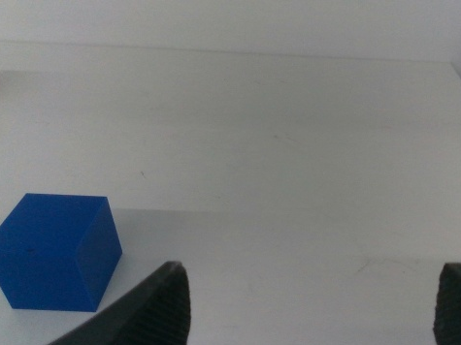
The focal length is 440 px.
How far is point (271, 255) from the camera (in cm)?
31.3
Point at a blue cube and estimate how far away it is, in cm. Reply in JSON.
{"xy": [51, 251], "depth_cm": 24.0}
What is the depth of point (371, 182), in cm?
38.8
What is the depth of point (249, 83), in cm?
54.2
